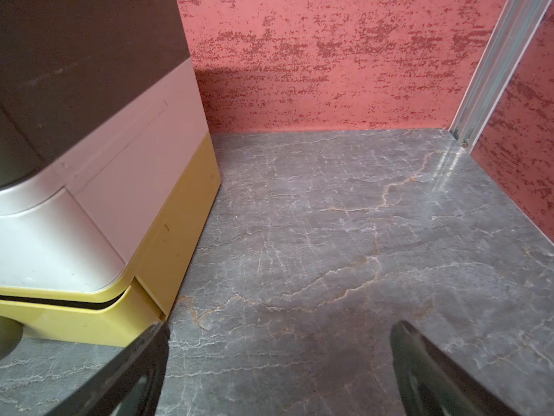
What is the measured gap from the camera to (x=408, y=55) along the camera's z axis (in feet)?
1.175

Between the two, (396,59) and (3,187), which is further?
(396,59)

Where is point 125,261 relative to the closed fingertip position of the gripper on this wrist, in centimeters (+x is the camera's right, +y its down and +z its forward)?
(-9.5, -1.8, 4.9)

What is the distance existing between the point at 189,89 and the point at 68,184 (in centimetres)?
15.1

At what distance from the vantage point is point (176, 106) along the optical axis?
202 millimetres

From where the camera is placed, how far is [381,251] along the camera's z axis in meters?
0.234

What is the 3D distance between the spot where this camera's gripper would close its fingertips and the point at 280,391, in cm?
9.5

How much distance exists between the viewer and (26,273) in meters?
0.125

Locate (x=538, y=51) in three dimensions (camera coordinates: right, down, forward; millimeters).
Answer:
(340, -190, 301)

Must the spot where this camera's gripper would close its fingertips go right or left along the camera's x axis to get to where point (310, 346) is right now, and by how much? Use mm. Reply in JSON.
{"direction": "right", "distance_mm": 25}

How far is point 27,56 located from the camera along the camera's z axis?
3.55 inches

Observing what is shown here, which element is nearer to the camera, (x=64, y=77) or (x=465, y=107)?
(x=64, y=77)

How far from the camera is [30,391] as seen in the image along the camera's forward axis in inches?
6.63

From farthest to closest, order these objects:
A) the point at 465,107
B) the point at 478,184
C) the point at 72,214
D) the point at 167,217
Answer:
1. the point at 465,107
2. the point at 478,184
3. the point at 167,217
4. the point at 72,214

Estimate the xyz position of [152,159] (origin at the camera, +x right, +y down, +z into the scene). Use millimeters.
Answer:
(-92, -33, 171)

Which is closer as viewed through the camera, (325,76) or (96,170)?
(96,170)

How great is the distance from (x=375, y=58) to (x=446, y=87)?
13.2cm

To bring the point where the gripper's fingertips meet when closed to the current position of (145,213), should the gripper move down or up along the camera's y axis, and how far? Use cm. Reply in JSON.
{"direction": "up", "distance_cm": 4.6}

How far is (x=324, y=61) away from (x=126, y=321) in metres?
0.399

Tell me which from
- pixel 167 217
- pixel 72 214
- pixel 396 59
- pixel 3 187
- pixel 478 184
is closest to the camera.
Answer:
pixel 3 187

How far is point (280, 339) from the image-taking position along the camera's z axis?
0.604 feet

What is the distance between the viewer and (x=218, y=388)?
165mm

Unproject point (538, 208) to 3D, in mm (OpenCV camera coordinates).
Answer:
(340, 1, 305)

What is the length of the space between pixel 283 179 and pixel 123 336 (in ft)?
0.753

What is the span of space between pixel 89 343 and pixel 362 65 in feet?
1.513

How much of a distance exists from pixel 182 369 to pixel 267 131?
1.227 ft

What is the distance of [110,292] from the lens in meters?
0.139
